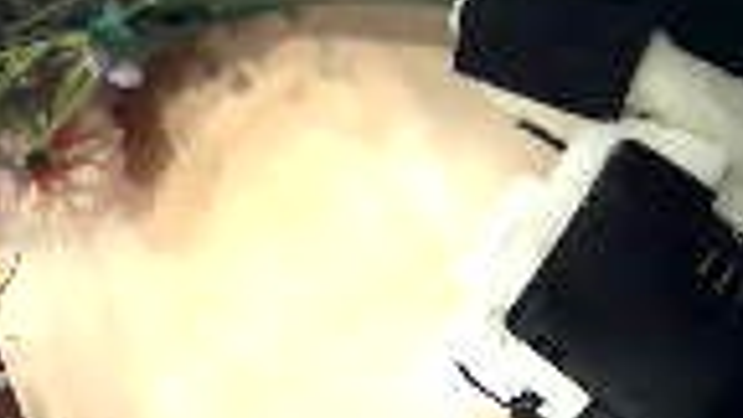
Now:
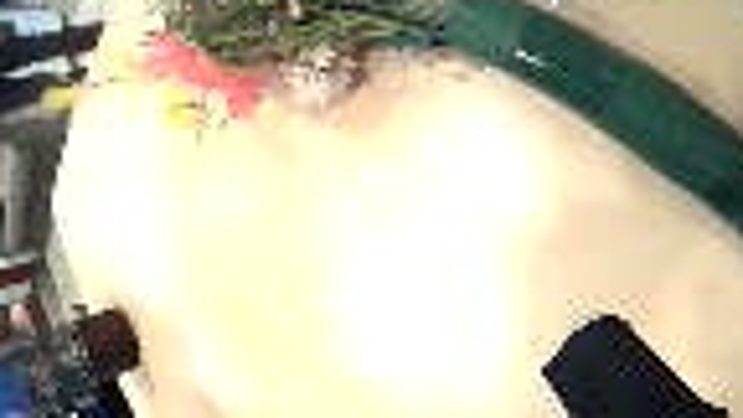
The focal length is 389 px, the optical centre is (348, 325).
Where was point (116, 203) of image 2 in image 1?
[20, 335]
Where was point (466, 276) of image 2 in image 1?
out of view
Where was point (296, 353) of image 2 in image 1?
out of view
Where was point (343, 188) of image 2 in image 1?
[155, 374]
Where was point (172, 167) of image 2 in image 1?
[41, 312]
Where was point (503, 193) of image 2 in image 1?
[326, 417]
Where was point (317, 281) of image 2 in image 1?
out of view
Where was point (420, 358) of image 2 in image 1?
out of view
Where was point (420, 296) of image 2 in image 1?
out of view
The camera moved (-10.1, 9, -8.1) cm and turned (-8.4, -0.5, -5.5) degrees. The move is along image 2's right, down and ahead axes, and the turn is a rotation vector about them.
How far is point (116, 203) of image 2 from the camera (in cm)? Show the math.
Match in image 1: (20, 335)
Lens distortion: too large to triangulate
Estimated depth ≈ 52.5 cm
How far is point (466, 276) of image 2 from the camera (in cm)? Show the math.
Match in image 1: out of view, so can't triangulate
Estimated depth ≈ 24.9 cm
